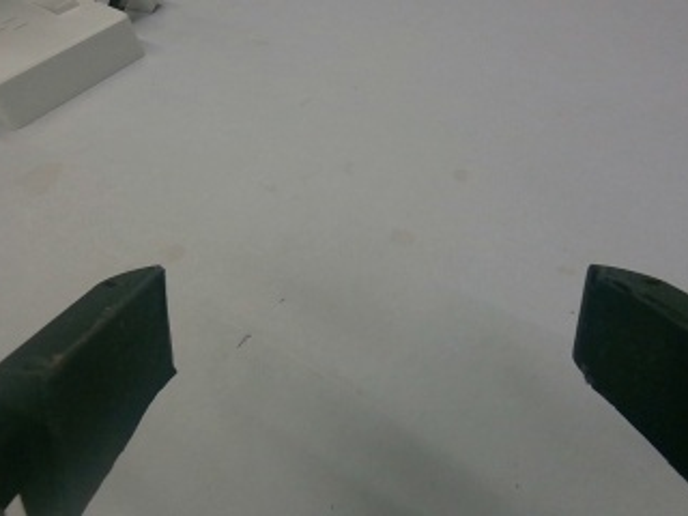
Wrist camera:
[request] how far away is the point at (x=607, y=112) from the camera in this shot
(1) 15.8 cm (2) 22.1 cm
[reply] 2
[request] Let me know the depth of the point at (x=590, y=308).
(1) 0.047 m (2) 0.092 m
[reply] 2
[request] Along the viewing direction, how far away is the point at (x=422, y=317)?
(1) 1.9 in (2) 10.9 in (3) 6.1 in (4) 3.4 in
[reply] 3
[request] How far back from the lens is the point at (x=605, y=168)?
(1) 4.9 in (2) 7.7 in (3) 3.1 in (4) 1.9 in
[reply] 2
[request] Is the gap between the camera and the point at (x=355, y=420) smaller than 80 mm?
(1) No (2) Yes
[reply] 1
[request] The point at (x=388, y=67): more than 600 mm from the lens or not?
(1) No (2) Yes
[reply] 1
